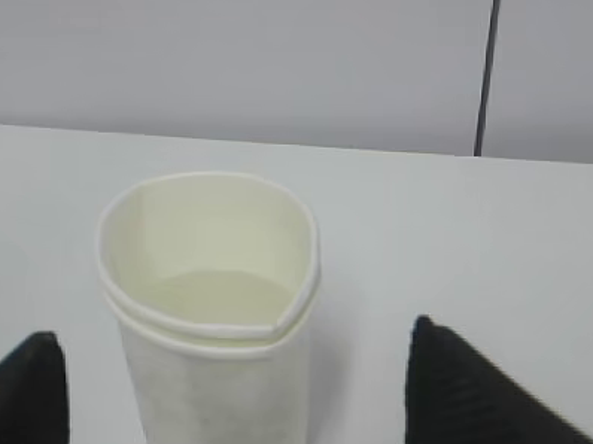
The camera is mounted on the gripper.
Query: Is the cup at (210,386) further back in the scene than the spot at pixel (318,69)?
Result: No
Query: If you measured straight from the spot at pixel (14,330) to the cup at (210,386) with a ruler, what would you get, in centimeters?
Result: ~15.7 centimeters
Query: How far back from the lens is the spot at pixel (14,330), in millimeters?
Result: ~311 millimeters
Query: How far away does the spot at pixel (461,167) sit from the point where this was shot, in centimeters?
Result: ~41.1 centimeters
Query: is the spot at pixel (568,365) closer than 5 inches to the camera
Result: No
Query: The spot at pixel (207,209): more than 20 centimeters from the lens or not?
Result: Yes
